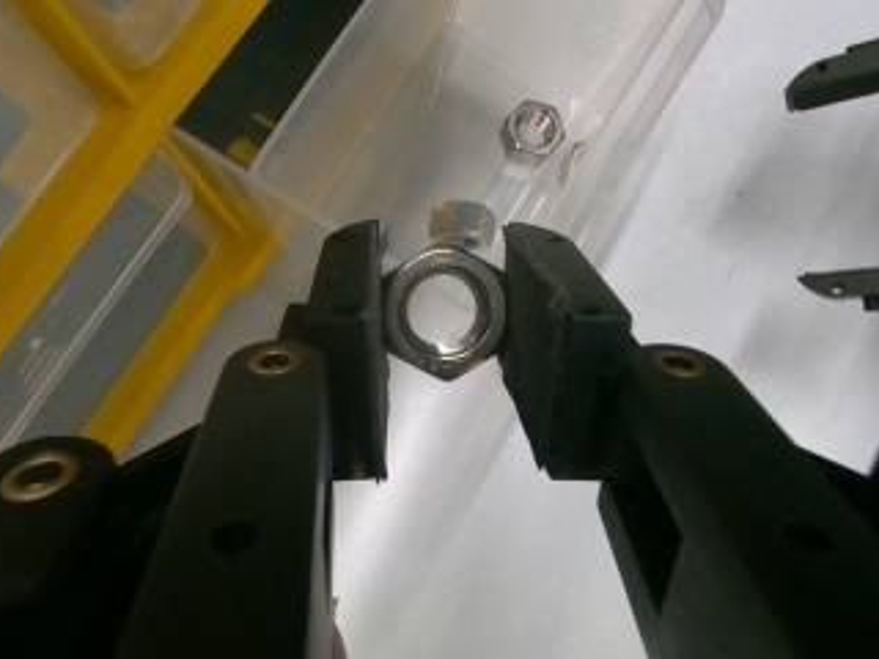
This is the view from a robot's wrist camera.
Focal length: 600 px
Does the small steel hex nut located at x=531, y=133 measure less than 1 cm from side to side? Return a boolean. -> false
